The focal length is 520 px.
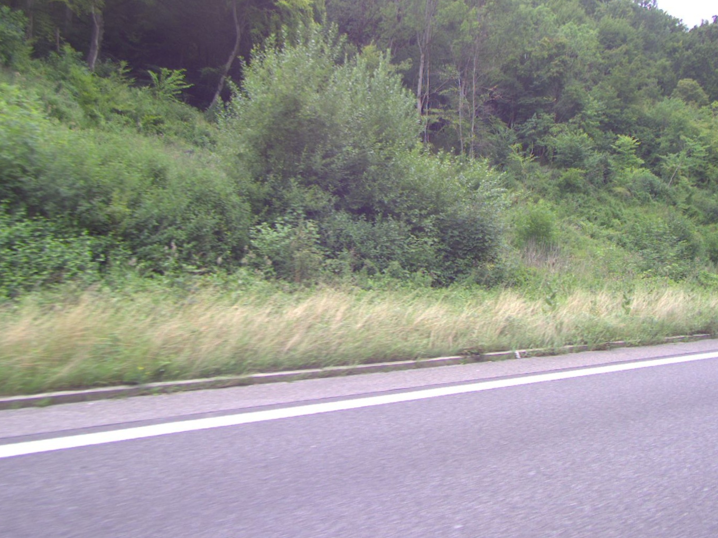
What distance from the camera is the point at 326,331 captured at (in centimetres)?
784

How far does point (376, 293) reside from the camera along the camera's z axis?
11.5 metres

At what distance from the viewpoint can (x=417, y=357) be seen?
320 inches

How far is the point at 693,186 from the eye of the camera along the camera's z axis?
67400mm

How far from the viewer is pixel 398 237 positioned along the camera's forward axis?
1460cm

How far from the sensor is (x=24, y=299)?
295 inches

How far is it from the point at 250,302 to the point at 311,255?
2.94 meters

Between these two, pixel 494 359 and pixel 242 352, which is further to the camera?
pixel 494 359

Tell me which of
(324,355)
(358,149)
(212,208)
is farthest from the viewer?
(358,149)

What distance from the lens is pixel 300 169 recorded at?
48.5 feet

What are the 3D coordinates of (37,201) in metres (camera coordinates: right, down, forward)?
(-5.96, -1.19, 9.39)

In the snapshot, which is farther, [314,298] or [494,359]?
[314,298]

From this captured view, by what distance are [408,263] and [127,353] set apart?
9.05 meters

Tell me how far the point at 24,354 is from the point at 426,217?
10.3 meters

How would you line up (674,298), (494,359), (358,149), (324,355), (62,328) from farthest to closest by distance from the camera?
(358,149), (674,298), (494,359), (324,355), (62,328)

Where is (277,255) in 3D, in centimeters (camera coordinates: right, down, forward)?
(-189, -30, 1195)

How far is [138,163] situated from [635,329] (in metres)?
11.6

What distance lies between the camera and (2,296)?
758cm

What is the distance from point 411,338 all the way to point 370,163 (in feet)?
24.4

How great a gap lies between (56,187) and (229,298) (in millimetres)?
3550

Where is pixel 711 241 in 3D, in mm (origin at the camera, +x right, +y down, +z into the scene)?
(35682, -2730, 54215)

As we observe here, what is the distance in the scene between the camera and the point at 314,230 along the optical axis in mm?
13570

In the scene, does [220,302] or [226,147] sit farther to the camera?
[226,147]
